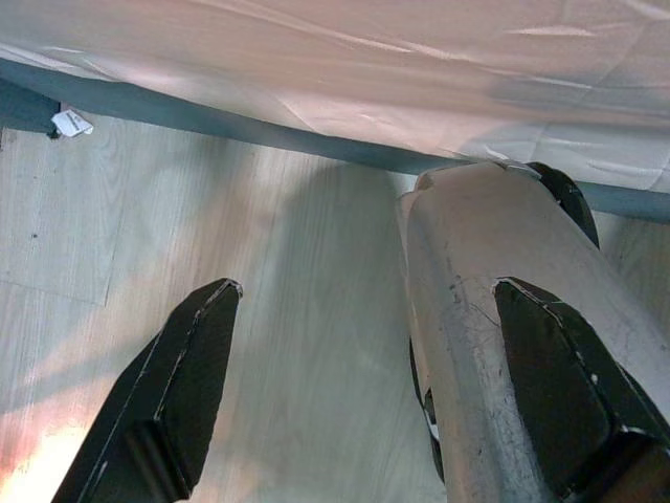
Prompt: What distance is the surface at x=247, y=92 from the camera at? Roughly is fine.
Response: 28 centimeters

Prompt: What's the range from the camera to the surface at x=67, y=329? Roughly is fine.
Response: 55 centimeters

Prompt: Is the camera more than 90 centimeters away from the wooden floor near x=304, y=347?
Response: no

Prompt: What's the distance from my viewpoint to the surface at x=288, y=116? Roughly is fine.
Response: 30 centimeters

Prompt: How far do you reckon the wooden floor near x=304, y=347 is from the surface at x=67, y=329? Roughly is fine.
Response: 31 centimeters

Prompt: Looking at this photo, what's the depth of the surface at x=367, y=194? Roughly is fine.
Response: 50 centimeters

